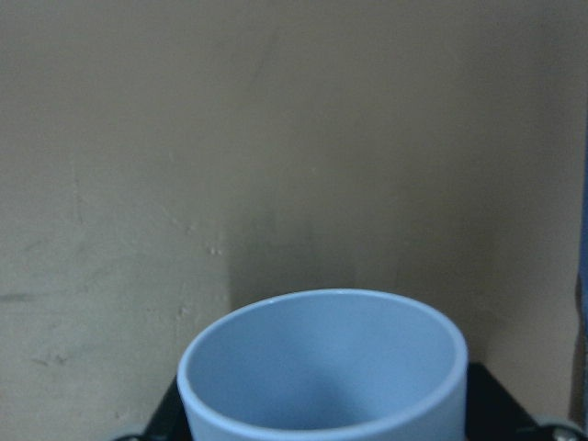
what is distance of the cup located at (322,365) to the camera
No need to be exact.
It's roughly 16 cm from the lens.
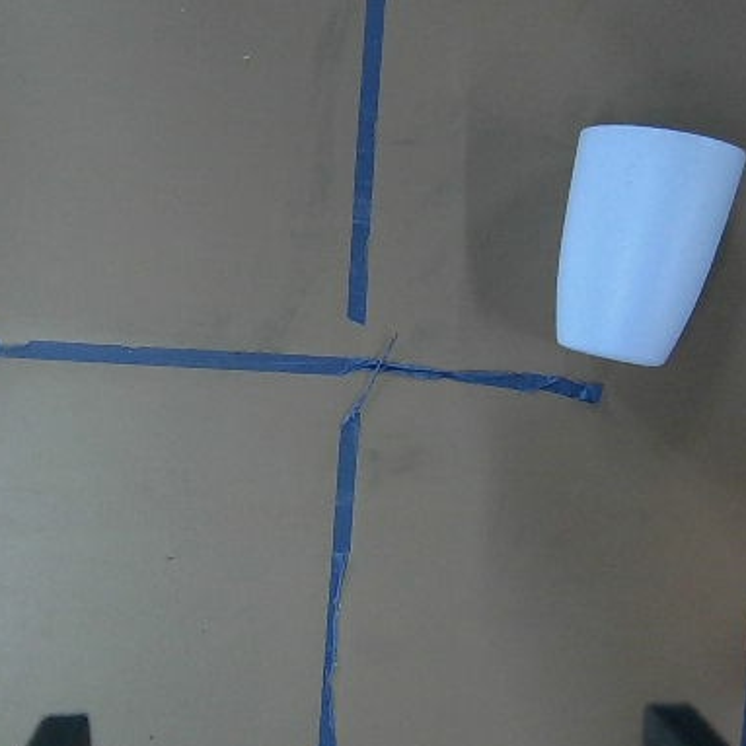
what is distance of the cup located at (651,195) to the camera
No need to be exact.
It's roughly 42 cm from the lens.
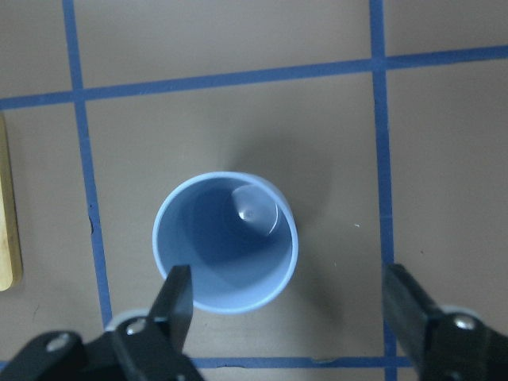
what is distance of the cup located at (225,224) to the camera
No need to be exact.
It's roughly 30 cm from the lens.
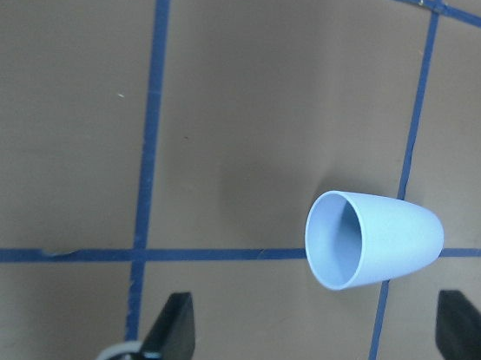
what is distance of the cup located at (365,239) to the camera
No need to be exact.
It's roughly 30 cm from the lens.
